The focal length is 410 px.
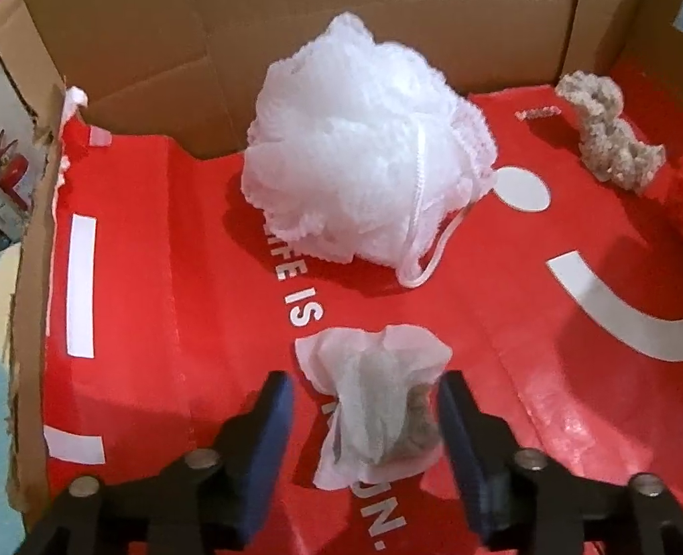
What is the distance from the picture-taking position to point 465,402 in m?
0.099

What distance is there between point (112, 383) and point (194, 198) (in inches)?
3.94

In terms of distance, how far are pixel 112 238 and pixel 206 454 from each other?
0.333ft

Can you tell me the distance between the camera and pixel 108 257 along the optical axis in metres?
0.139

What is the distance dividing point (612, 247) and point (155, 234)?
0.206m

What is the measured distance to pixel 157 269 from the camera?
0.480 ft

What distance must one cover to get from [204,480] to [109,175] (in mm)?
141

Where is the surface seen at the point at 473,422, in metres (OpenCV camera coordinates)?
(0.031, 0.035, 0.091)

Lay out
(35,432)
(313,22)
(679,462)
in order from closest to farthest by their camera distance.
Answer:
(35,432)
(679,462)
(313,22)

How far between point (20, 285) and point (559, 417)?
18.5 cm

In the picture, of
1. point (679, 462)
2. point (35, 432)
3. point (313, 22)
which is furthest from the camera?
point (313, 22)

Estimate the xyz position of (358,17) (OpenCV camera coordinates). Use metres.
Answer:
(0.007, -0.122, 0.165)

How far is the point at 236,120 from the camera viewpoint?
0.194 m

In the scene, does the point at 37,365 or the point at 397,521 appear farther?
the point at 397,521

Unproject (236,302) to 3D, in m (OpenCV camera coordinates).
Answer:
(-0.042, 0.010, 0.163)

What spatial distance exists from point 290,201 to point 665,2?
0.907ft

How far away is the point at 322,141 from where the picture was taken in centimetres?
12.9

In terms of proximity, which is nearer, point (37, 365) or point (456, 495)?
point (37, 365)

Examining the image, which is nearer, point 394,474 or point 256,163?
point 394,474

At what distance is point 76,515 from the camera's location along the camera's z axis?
58mm

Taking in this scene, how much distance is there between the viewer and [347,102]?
0.126 meters

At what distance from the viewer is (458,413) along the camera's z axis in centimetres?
9.6

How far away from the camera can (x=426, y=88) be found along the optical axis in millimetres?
136
